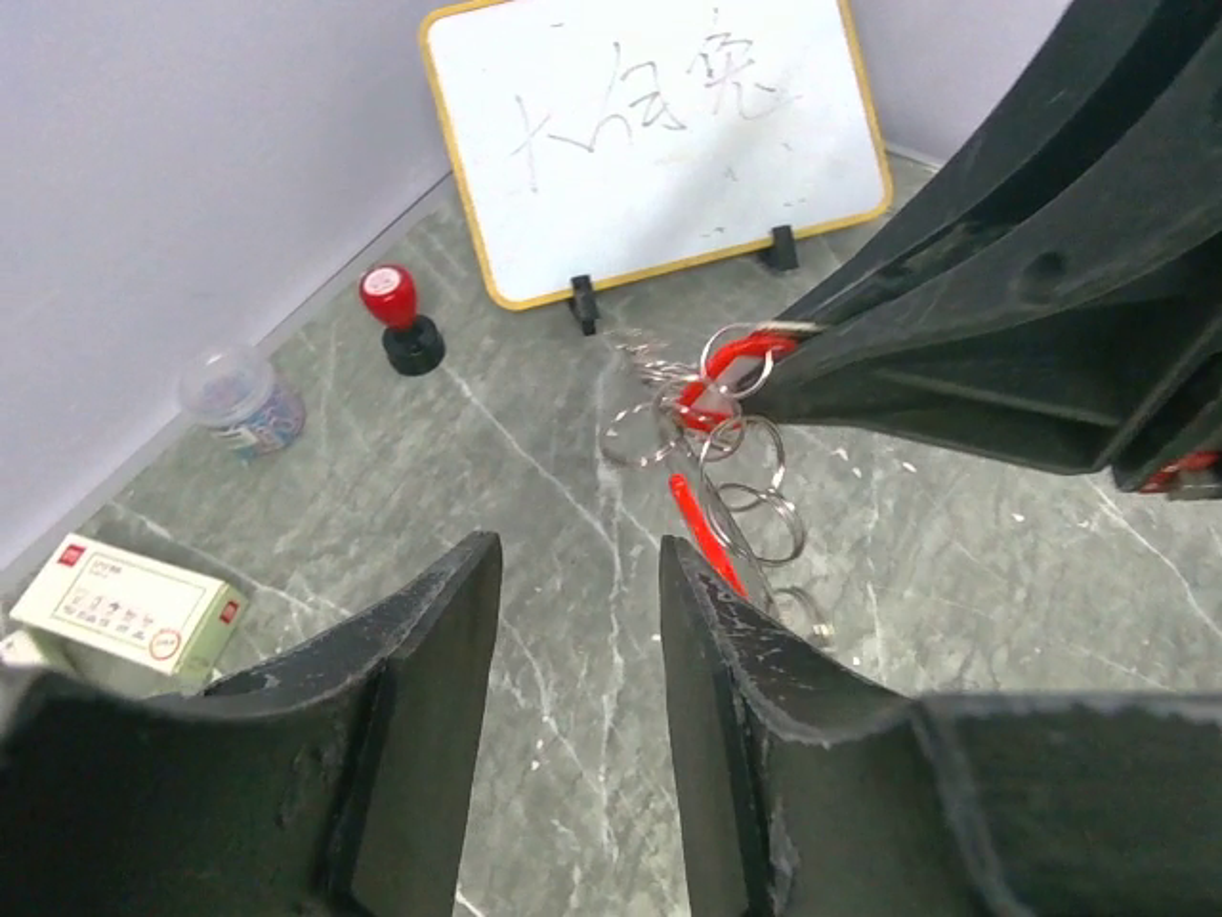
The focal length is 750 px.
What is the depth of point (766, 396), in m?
0.173
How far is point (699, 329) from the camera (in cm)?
52.9
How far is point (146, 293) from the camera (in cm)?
49.2
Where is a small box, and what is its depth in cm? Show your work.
Location: (149, 612)
Edges: (40, 571), (226, 640)
Apparent size = √((226 - 40)² + (640 - 571)²) = 198 px
Real size ≈ 11.6 cm
Distance from the camera = focal length · real size / apparent size = 750 · 11.6 / 198 = 43.9 cm
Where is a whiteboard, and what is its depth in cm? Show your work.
Location: (634, 138)
Edges: (455, 166), (860, 63)
Apparent size = √((860 - 455)² + (166 - 63)²) = 418 px
Real size ≈ 29.8 cm
Distance from the camera = focal length · real size / apparent size = 750 · 29.8 / 418 = 53.5 cm
